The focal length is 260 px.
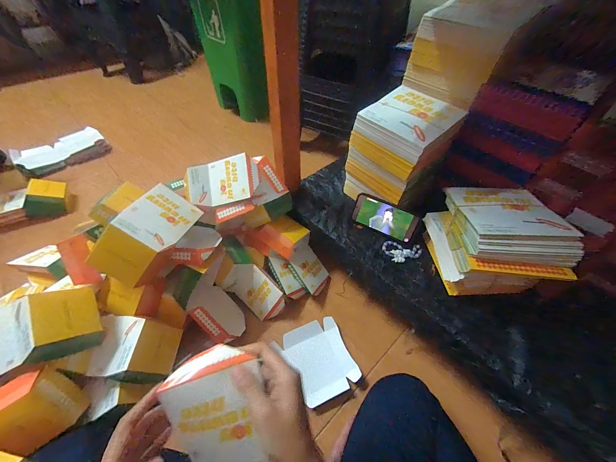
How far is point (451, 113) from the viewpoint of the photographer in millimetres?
558

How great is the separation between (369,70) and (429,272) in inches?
28.72

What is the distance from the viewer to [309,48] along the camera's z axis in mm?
909

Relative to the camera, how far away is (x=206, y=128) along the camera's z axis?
1.327 metres

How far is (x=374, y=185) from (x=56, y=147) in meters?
1.301

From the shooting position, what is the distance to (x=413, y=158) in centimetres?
53.2

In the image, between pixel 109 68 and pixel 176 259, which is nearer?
pixel 176 259

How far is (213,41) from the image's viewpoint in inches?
45.46

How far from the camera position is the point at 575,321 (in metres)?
0.598

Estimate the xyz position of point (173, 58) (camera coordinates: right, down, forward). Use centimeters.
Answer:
(-88.9, -114.6, 172.3)

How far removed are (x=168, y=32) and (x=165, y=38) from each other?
0.042 meters

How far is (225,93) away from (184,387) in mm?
1374

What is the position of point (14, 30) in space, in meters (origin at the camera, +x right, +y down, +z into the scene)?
(-1.866, -1.274, 1.650)

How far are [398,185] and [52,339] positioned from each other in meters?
0.707

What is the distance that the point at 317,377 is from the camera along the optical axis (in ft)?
1.902

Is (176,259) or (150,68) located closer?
(176,259)

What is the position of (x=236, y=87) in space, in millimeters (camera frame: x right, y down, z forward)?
(-353, -707, 1281)

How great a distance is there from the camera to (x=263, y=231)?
2.233ft

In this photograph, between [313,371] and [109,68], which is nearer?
[313,371]

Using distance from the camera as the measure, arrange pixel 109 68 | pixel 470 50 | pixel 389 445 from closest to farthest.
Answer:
pixel 389 445
pixel 470 50
pixel 109 68

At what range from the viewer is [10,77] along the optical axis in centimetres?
173.0

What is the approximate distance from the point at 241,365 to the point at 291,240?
37.3cm

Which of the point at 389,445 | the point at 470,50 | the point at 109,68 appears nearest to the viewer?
the point at 389,445
